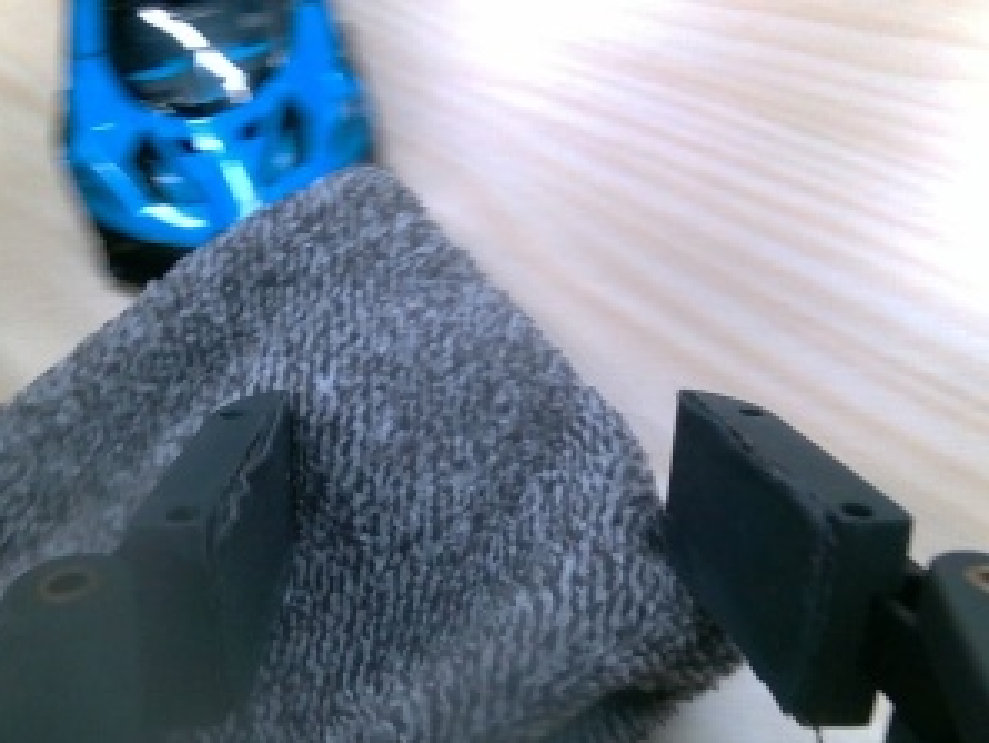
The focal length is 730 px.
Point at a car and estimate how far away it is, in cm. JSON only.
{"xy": [214, 111], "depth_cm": 15.4}
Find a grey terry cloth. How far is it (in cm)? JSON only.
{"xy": [494, 641], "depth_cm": 8.4}
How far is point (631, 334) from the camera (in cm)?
14.6
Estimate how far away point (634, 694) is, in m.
0.091
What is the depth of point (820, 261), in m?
0.151
